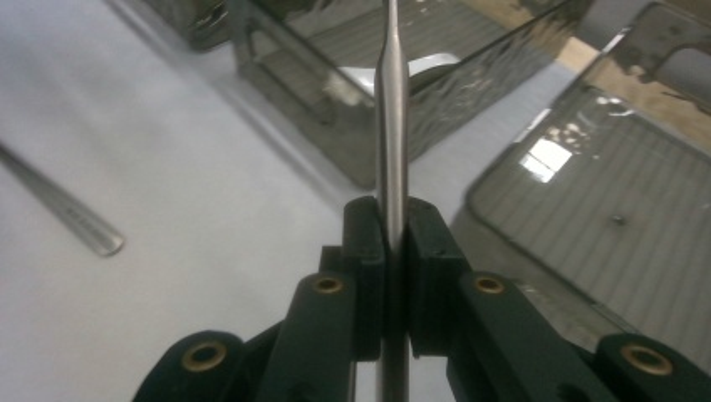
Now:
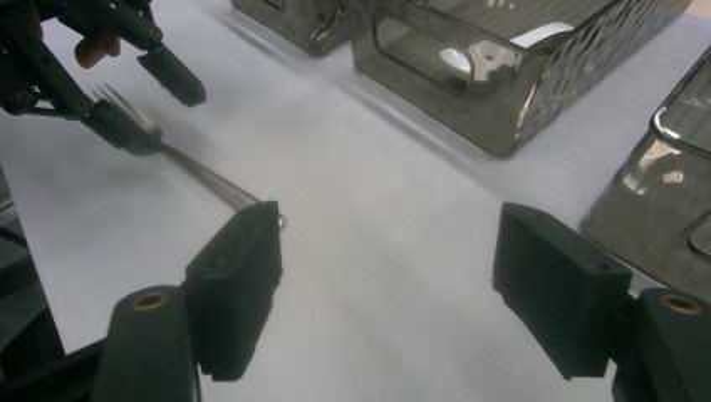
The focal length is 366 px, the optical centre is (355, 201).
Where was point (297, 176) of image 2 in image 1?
[149, 191]
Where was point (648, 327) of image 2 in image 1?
on the gripper
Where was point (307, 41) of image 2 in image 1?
[187, 32]
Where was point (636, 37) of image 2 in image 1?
[505, 82]
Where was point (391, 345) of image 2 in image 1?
hidden
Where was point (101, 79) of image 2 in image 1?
out of view
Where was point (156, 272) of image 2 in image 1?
out of view
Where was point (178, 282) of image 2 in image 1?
out of view
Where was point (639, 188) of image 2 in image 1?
hidden
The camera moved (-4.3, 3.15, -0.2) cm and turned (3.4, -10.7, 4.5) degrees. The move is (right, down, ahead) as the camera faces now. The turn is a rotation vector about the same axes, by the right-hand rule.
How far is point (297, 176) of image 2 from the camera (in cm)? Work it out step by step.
Same point in image 1: (149, 191)
Lens distortion: small
Corrected for the turn = (149, 191) rotated by (-3.4, 10.7, -4.5) degrees = (232, 225)
Parallax in x = 232 − 297 = -65 px
Pixels from centre = 232 − 355 = -123 px
Depth = (focal length × move right − pixels from centre × move ahead) / parallax = (366 × (-4.3) − (-123) × (-0.2)) / (-65) = (-1573.8 − 24.6) / (-65) = -1598.4 / (-65) = 24.6 cm
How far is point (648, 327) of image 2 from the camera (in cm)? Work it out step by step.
Same point in image 1: it moves with the camera, so can't triangulate
Depth ≈ 6.0 cm
